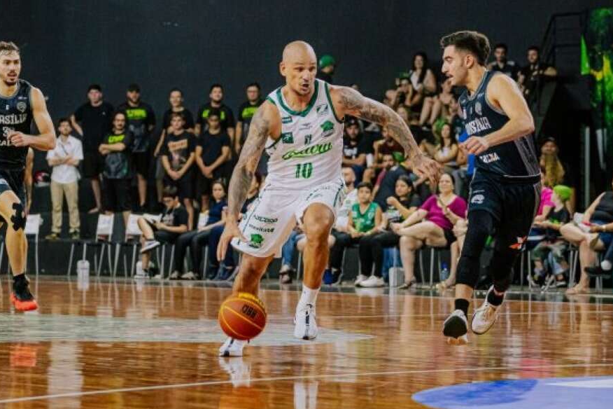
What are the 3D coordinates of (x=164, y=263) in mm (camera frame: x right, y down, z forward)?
(-2176, 904, 19203)

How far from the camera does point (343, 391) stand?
16.2ft

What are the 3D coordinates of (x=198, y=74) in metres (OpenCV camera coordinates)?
(-1.95, -2.34, 22.61)

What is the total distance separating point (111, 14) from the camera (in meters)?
23.5

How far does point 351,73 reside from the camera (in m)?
20.8

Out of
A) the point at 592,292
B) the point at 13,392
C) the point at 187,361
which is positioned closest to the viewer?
the point at 13,392

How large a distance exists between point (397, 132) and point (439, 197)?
8.15 m

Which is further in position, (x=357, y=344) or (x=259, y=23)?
(x=259, y=23)

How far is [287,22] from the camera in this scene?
21.7 metres

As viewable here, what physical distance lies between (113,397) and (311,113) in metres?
2.64

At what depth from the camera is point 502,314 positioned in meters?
10.2

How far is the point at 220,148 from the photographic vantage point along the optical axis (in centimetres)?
1873

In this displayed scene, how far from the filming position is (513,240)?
25.0ft

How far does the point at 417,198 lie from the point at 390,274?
1179 millimetres

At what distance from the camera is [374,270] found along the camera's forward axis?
16275 millimetres

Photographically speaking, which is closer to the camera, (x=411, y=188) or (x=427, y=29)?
(x=411, y=188)

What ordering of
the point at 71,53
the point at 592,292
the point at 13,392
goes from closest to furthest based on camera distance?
the point at 13,392, the point at 592,292, the point at 71,53

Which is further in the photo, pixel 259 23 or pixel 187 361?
pixel 259 23

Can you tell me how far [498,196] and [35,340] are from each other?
9.31 ft

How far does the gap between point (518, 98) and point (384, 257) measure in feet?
29.8

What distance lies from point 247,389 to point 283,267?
11.7 m

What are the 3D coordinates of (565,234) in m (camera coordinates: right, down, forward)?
(2.95, 0.35, 14.43)

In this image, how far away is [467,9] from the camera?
19713 mm
